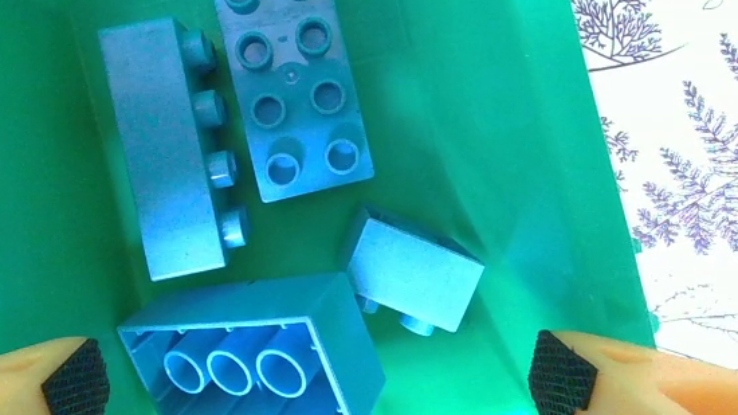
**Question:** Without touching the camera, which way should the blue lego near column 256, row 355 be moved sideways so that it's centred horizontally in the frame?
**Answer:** right

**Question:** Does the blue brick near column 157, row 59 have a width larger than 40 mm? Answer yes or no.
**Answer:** no

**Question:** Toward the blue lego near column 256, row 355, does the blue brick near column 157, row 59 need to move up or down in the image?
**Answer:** down

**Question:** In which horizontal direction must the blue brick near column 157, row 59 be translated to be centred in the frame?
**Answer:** right

